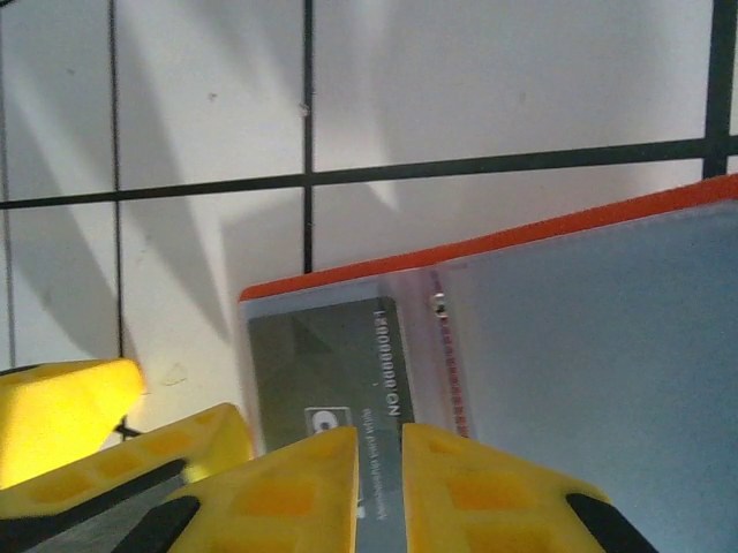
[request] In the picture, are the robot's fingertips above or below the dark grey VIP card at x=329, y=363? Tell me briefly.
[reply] The robot's fingertips appear below the dark grey VIP card at x=329, y=363 in the picture.
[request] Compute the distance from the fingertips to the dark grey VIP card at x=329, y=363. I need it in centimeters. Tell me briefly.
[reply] My estimate: 3.8 centimeters.
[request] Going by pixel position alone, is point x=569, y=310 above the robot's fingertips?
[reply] Yes.
